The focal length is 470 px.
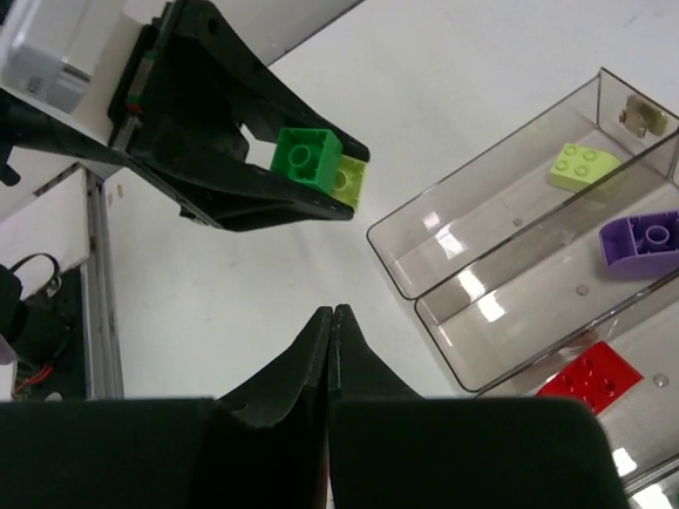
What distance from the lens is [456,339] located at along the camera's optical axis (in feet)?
1.204

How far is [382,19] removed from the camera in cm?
59.9

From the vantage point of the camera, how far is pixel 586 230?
0.358 meters

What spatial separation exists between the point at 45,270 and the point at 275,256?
1.211ft

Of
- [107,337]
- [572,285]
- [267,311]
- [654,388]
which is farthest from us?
[107,337]

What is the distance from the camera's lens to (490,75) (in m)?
0.478

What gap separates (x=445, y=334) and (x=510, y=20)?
365 millimetres

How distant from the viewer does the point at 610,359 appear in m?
0.281

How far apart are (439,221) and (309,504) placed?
1.201 feet

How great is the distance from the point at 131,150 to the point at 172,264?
0.369m

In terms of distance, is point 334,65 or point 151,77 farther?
point 334,65

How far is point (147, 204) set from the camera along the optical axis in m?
0.625

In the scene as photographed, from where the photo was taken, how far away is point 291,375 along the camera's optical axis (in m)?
0.089

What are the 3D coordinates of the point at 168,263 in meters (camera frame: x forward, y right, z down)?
(0.554, -0.203, 0.010)

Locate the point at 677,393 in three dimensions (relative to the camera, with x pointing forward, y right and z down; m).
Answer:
(0.290, 0.218, 0.090)

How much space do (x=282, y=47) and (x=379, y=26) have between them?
207 millimetres

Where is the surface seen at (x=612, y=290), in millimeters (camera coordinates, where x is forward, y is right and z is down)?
(334, 202, 26)

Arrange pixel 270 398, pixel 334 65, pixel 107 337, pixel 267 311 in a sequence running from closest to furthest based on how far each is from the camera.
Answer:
pixel 270 398 < pixel 267 311 < pixel 107 337 < pixel 334 65

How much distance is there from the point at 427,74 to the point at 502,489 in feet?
1.778

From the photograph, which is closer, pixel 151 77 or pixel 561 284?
pixel 151 77

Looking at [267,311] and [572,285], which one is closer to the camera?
[572,285]

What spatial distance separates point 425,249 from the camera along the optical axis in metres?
0.417

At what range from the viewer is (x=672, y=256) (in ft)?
0.956
